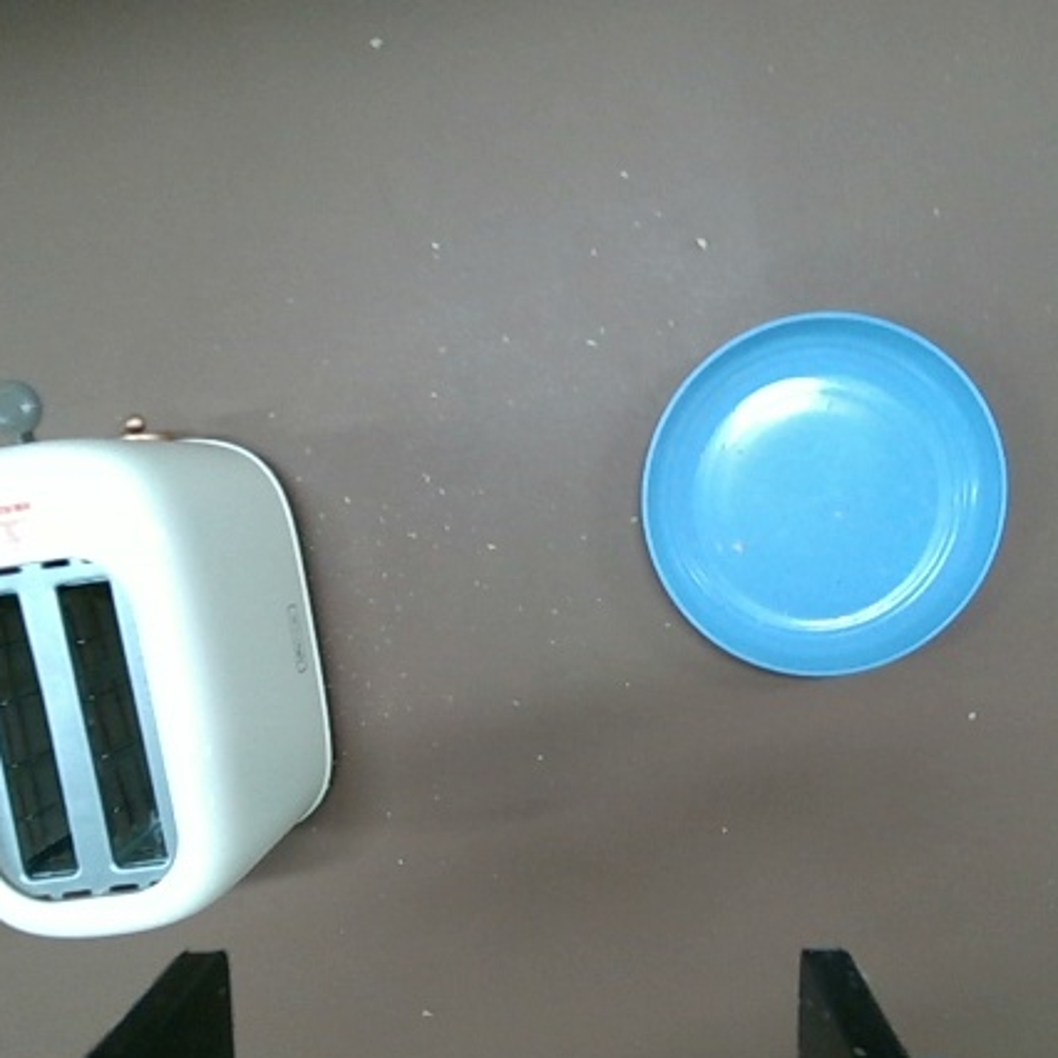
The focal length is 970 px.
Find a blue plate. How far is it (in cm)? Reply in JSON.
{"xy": [828, 465], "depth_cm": 54.1}
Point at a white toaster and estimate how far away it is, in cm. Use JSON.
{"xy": [105, 602], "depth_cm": 42.5}
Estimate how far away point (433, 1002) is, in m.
0.601
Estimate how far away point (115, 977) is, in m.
0.606
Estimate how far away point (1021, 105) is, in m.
0.518
